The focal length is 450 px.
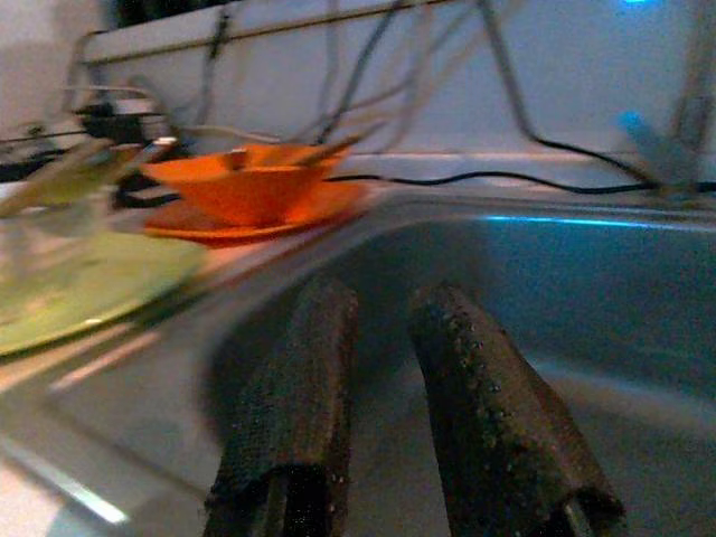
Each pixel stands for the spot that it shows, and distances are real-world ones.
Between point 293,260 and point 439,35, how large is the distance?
0.959ft

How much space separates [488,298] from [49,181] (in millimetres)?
361

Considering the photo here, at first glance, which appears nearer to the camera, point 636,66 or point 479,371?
point 479,371

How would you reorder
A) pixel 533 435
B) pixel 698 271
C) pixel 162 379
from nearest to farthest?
pixel 533 435 < pixel 162 379 < pixel 698 271

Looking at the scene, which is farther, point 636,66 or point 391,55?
point 391,55

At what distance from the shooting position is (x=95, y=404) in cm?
18.6

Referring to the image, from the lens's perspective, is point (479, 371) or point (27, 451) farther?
point (27, 451)

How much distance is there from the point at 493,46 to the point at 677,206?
0.223m

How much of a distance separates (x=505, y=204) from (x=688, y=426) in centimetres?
24.2

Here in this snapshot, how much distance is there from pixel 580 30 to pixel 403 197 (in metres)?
0.220

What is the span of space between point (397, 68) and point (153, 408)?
0.439 m

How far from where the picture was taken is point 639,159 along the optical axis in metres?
0.371

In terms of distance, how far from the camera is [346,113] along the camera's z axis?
0.554m

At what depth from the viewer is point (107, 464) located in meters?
0.153

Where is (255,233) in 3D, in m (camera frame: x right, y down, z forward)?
(-0.086, -0.024, 0.387)

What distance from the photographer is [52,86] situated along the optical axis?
30.06 inches

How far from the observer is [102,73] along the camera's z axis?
0.799 metres

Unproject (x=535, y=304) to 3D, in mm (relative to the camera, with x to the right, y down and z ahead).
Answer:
(169, 41, 421)

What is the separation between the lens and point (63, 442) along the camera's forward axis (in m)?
0.165

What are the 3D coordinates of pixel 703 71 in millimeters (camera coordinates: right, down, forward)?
(272, -149, 350)

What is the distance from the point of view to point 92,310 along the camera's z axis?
250 mm

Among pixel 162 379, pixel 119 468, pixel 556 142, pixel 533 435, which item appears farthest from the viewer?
pixel 556 142

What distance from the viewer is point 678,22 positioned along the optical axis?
0.369 m
